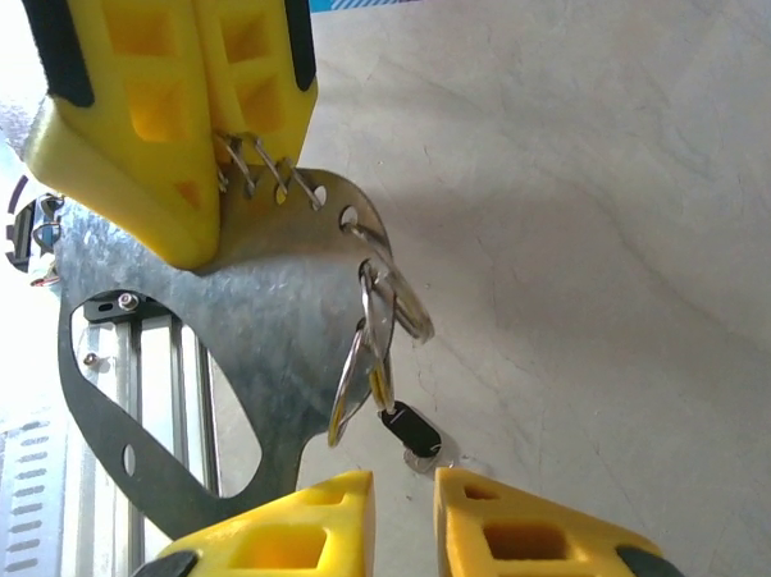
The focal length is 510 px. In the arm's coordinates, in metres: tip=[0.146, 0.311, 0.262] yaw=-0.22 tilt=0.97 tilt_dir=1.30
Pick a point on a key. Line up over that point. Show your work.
Key: pixel (413, 429)
Where the gripper would land: (374, 563)
Error right in the picture ≈ 0.025 m
Error up in the picture ≈ 0.084 m
Picture right, in the arm's axes = (cos(yaw), sin(yaw)) = (cos(-0.22), sin(-0.22)) = (0.976, -0.218)
Picture up, in the arm's axes = (-sin(yaw), cos(yaw)) = (0.218, 0.976)
Move = error right × picture right + error up × picture up = 0.025 × (0.976, -0.218) + 0.084 × (0.218, 0.976) = (0.043, 0.077) m
New position = tip + move = (0.146, 0.311) + (0.043, 0.077) = (0.189, 0.388) m
Distance to move = √(0.043² + 0.077²) = 0.088 m
Lined up to begin with (within 0.02 m)? 0.088 ≥ 0.02, so no
